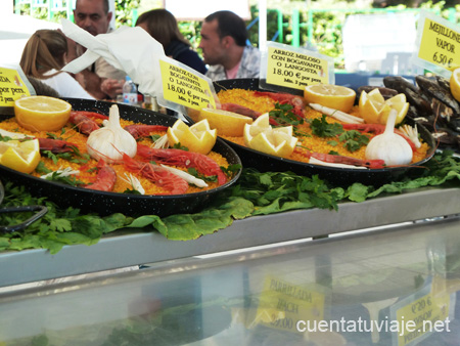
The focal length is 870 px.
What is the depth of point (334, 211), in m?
1.10
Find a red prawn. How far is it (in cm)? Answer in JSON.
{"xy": [345, 160], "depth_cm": 117.9}
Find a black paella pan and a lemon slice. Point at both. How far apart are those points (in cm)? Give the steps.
Black paella pan: pixel (318, 169), depth ≈ 114.9 cm
Lemon slice: pixel (42, 113), depth ≈ 118.6 cm
Difference in the image plane ≈ 38.0 cm
Depth difference = 118.6 − 114.9 = 3.7 cm
Total distance = √(difference in the image plane² + depth difference²) = √(38.0² + 3.7²) = 38.2 cm
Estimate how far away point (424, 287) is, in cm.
96.6
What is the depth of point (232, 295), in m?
0.94
